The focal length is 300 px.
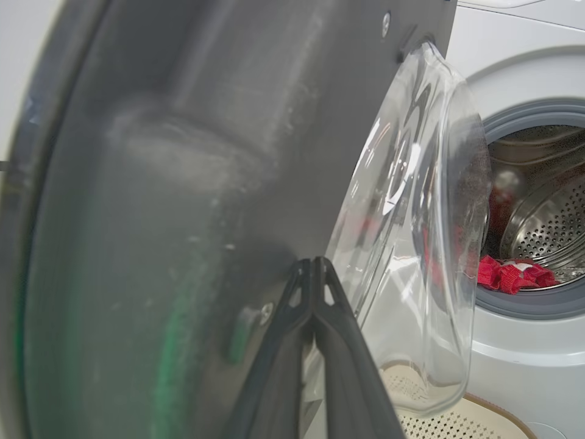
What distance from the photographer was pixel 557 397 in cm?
42.7

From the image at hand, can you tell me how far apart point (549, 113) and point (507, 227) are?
0.41 m

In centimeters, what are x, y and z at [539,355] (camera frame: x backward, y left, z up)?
(-43.4, -39.3, -21.8)

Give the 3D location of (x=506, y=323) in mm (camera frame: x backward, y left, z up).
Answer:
(-451, -346, -170)

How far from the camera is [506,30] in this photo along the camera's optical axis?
13.06 inches

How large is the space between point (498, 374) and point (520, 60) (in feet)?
1.57

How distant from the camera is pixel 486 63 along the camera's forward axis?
34.0 cm

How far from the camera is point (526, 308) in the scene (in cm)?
42.7

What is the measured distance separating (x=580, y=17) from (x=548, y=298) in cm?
39.0

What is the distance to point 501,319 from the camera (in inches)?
17.84

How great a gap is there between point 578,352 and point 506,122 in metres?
0.37

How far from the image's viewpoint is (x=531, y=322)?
0.43 meters

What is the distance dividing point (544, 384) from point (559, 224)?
0.38 m

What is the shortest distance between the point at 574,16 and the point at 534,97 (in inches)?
3.89

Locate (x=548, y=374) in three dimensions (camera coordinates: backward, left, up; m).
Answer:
(-0.424, -0.400, -0.246)

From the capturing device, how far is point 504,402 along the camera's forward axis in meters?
0.47

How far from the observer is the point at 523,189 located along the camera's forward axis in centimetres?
62.2

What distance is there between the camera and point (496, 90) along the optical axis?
35.3cm
